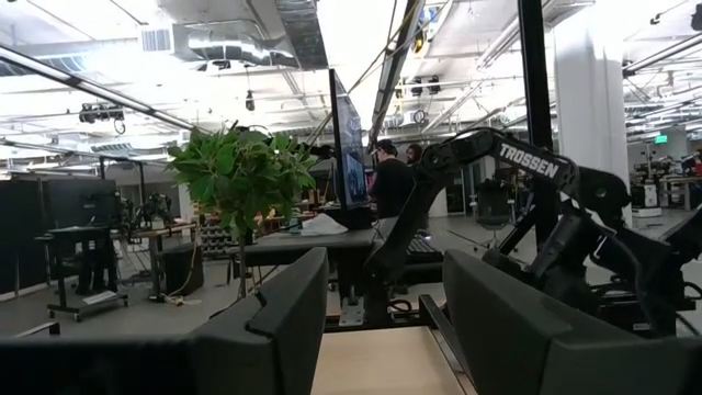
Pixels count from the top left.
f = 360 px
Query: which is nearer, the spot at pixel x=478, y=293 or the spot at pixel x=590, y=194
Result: The spot at pixel x=478, y=293
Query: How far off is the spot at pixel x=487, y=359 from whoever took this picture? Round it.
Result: 8 cm
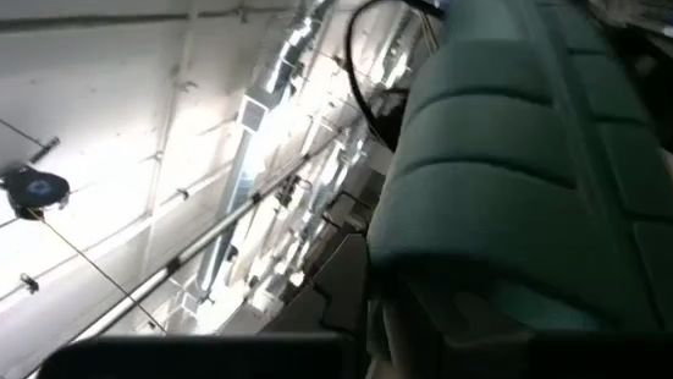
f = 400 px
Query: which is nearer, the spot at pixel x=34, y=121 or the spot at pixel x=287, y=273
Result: The spot at pixel x=34, y=121
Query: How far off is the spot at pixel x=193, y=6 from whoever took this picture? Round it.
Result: 291 cm
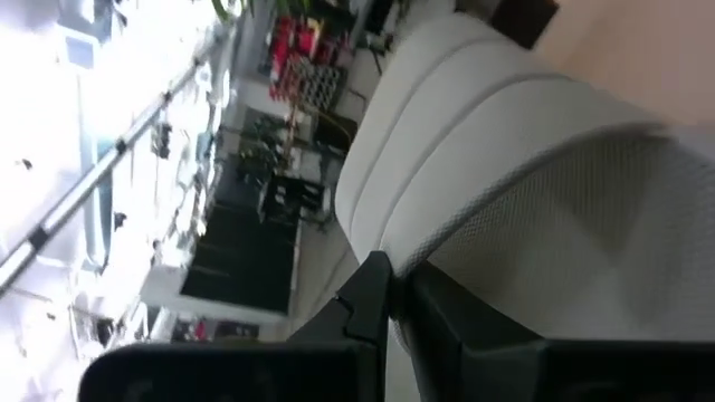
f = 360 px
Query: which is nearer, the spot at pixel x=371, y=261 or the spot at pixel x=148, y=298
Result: The spot at pixel x=371, y=261
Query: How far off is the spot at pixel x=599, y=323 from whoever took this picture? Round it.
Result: 13 cm
